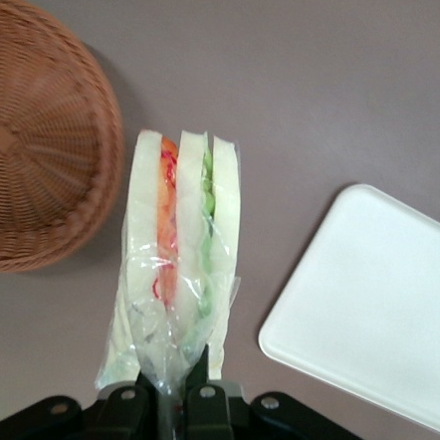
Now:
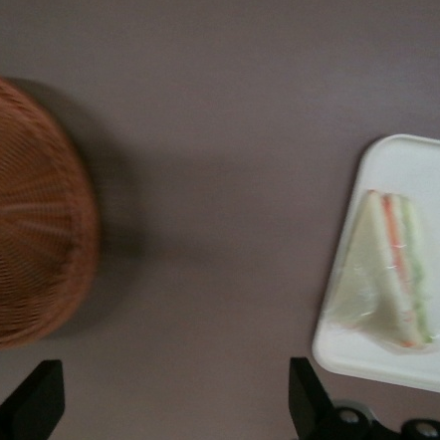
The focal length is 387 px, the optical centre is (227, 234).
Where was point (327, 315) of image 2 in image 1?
[275, 311]
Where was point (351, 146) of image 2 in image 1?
[332, 184]
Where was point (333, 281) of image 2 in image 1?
[289, 284]
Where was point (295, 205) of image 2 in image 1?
[276, 216]
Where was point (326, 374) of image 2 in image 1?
[264, 360]
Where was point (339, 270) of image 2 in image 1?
[296, 277]
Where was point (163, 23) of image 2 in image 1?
[219, 42]
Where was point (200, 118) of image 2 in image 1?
[224, 126]
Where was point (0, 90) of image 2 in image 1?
[74, 49]
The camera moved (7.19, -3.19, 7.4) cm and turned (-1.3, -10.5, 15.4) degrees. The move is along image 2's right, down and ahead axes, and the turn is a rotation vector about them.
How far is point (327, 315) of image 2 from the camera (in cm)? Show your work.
Match in image 1: (275, 311)
Lens distortion: small
Without the rotation = (275, 311) rotated by (1.3, 10.5, -15.4) degrees = (367, 279)
Disparity in x = 367 − 327 = 40 px
Pixels from centre = 367 − 227 = 140 px
Depth = (focal length × move right − pixels from centre × move ahead) / disparity = (387 × 7.19 − 140 × 7.4) / 40 = (2782.53 − 1036) / 40 = 1746.53 / 40 = 43.7 cm
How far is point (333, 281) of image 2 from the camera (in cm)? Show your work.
Match in image 1: (289, 284)
Lens distortion: small
Without the rotation = (289, 284) rotated by (1.3, 10.5, -15.4) degrees = (374, 249)
Disparity in x = 374 − 333 = 41 px
Pixels from centre = 374 − 227 = 147 px
Depth = (focal length × move right − pixels from centre × move ahead) / disparity = (387 × 7.19 − 147 × 7.4) / 41 = (2782.53 − 1087.8) / 41 = 1694.73 / 41 = 41.3 cm
